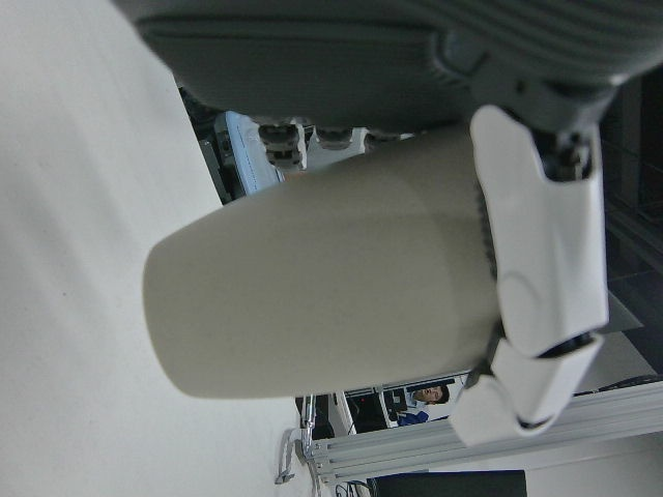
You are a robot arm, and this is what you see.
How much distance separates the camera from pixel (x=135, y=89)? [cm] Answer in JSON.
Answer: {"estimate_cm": 40.7}
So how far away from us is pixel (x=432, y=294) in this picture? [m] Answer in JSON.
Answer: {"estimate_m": 0.102}
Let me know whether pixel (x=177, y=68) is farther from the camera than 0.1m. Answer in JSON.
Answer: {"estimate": false}
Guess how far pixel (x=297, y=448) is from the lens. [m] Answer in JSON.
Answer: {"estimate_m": 0.623}
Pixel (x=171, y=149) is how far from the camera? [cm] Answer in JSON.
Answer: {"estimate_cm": 45.4}
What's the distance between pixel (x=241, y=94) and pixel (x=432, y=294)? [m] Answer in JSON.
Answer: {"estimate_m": 0.056}
